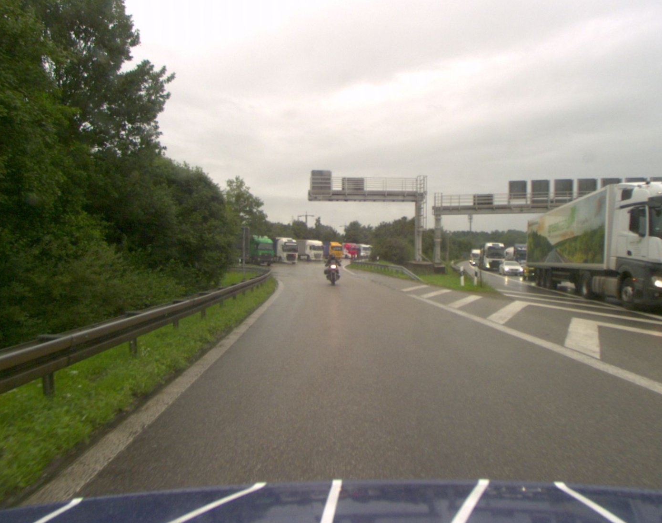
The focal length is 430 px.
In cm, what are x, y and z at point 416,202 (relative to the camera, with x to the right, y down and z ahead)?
(664, -454, 3315)

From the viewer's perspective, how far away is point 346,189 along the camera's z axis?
107 ft

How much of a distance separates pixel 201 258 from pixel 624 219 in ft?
60.8

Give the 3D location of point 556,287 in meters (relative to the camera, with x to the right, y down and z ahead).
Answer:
(10.82, 1.27, 20.52)

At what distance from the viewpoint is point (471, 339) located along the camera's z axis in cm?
779

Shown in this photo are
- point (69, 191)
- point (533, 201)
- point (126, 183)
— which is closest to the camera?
point (69, 191)

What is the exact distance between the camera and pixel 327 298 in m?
17.0

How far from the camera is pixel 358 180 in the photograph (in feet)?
107

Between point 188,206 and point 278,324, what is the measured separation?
1395cm

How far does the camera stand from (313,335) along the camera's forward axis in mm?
9221

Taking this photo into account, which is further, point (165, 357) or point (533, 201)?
point (533, 201)

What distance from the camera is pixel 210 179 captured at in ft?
79.8

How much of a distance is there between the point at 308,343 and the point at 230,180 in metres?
49.3

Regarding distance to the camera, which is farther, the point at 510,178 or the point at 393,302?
the point at 510,178

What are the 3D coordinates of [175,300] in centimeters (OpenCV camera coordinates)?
(-659, 167, 1855)

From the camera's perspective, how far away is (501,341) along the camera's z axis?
7660mm

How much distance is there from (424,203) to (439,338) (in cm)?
2538

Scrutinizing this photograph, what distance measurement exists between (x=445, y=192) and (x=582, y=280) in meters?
23.7

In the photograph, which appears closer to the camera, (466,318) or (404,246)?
(466,318)

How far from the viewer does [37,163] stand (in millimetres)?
11068

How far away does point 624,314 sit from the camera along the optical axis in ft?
36.8

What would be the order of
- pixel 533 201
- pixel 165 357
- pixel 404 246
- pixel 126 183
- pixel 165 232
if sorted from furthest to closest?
pixel 404 246 → pixel 533 201 → pixel 165 232 → pixel 126 183 → pixel 165 357

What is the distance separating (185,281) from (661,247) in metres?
18.1
